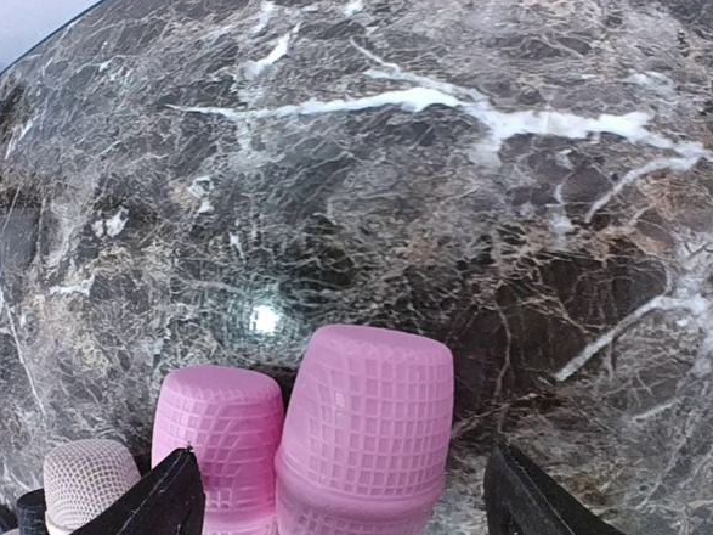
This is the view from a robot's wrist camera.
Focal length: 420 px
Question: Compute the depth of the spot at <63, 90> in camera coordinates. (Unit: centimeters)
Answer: Approx. 21.3 centimeters

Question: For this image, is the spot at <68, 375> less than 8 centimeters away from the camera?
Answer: No

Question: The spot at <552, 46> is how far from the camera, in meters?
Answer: Approx. 0.120 meters

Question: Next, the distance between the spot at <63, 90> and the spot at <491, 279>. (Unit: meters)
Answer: Approx. 0.281 meters

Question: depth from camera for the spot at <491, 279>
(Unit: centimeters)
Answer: Approx. 12.0 centimeters

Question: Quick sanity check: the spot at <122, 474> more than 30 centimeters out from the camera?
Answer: No

